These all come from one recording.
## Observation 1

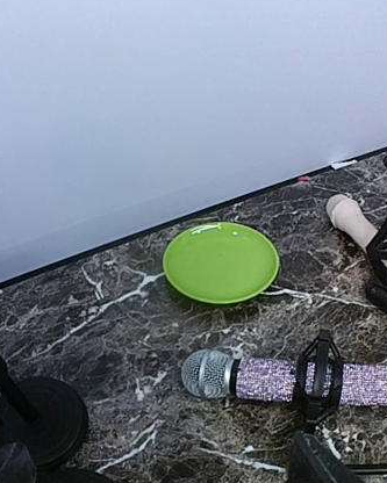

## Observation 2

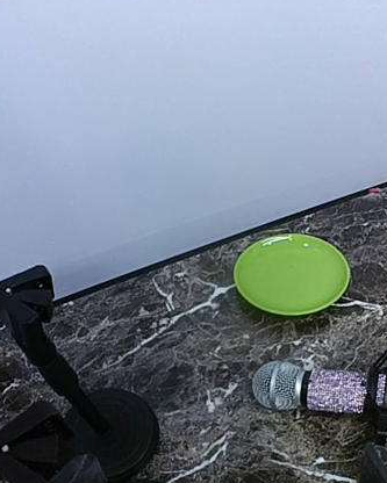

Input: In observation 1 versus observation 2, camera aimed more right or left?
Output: right
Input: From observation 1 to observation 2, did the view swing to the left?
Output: yes
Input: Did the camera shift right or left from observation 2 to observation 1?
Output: right
